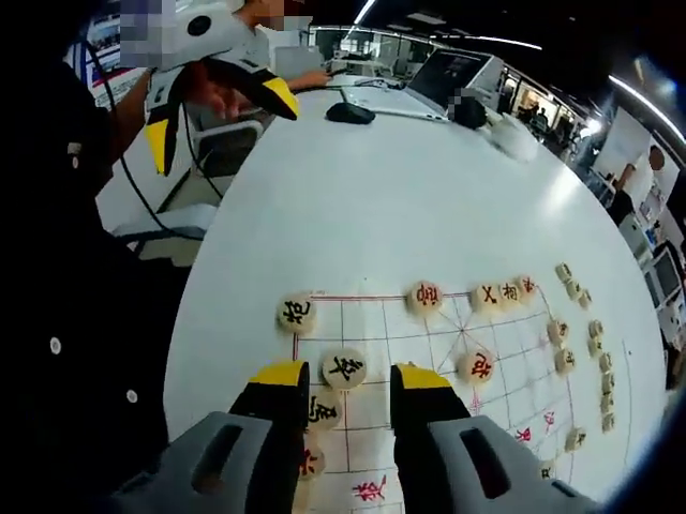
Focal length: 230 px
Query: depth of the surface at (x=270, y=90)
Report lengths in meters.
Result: Approx. 0.139 m
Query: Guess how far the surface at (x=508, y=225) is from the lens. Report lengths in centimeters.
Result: Approx. 24.4 cm
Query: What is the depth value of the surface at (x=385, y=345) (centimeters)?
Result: Approx. 14.7 cm
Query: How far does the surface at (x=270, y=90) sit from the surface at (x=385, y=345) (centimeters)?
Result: Approx. 21.6 cm
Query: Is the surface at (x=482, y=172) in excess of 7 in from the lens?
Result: Yes
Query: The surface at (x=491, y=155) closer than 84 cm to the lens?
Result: Yes
